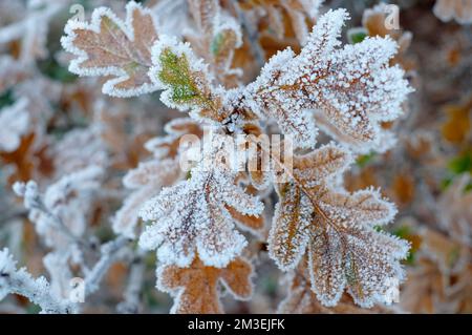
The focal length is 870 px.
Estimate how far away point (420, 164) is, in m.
0.578
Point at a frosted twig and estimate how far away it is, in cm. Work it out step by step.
Pixel: (41, 207)
Opposite edges: (16, 183), (88, 248)
Apparent span = √((88 − 16)² + (248 − 183)²) = 97 px
Actual span ≈ 4.7 cm
Distance = focal length × actual span ÷ apparent span = 870 × 4.7 ÷ 97 = 42.2 cm
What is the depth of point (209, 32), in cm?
40.2
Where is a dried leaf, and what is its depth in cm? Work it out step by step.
Pixel: (205, 285)
Opposite edges: (159, 289), (250, 279)
Apparent span = √((250 − 159)² + (289 − 279)²) = 92 px
Actual span ≈ 4.2 cm
Distance = focal length × actual span ÷ apparent span = 870 × 4.2 ÷ 92 = 39.7 cm
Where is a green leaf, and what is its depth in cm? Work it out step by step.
Pixel: (178, 78)
Opposite edges: (165, 49), (190, 103)
Apparent span = √((190 − 165)² + (103 − 49)²) = 60 px
Actual span ≈ 2.3 cm
Distance = focal length × actual span ÷ apparent span = 870 × 2.3 ÷ 60 = 33.3 cm
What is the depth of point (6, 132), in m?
0.526
